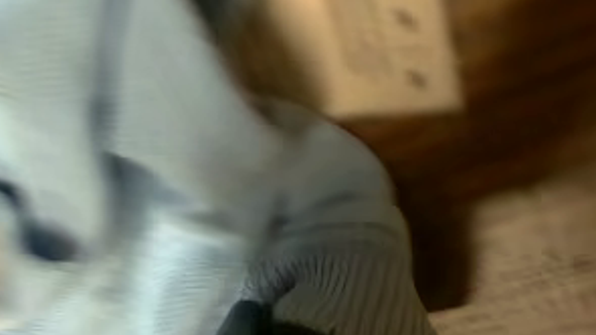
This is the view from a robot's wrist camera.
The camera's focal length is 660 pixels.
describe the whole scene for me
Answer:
A pale grey-white fabric item with folds and a ribbed section fills the left and lower middle. Behind it is a brown surface, with a tan block-like object with dark spots at the top and another tan area at the lower right.
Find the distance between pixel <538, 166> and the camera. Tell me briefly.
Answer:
9.3 centimeters or so.
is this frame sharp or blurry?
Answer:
Blurry, especially the background
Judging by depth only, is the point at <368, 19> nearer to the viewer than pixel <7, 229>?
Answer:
yes
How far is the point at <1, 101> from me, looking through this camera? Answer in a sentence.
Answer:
The point at <1, 101> sits about 9.7 centimeters away.
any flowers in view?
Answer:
No, none visible
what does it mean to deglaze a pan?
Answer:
Adding liquid to loosen the browned bits
